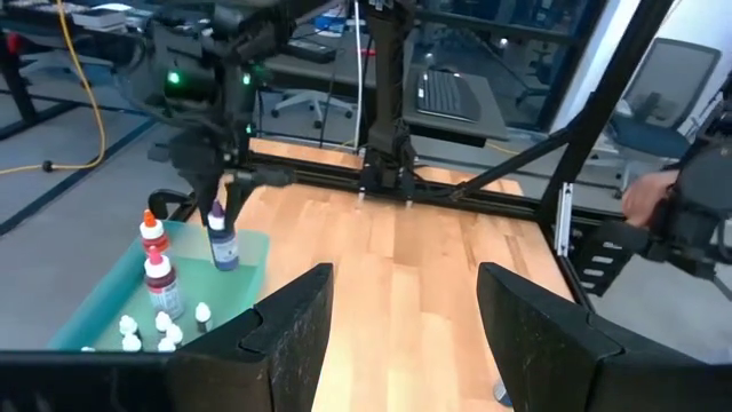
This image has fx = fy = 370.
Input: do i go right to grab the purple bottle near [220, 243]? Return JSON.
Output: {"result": false}
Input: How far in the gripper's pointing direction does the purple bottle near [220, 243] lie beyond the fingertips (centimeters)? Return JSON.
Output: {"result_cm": 36.0}
